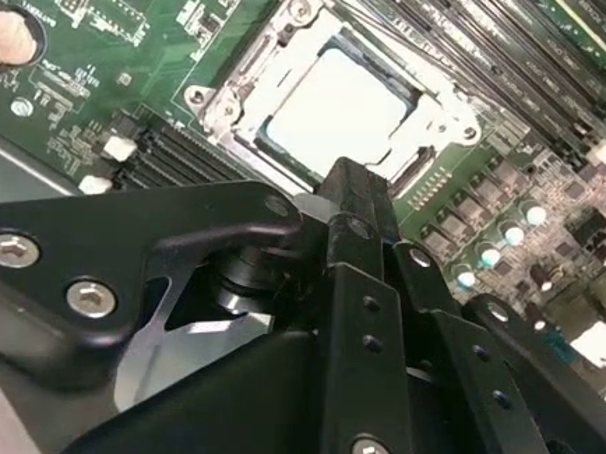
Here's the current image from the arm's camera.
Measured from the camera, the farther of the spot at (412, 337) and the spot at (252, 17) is the spot at (252, 17).
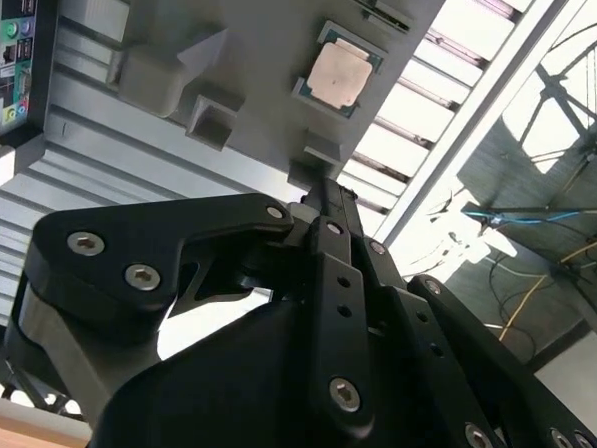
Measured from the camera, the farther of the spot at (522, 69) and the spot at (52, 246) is the spot at (522, 69).
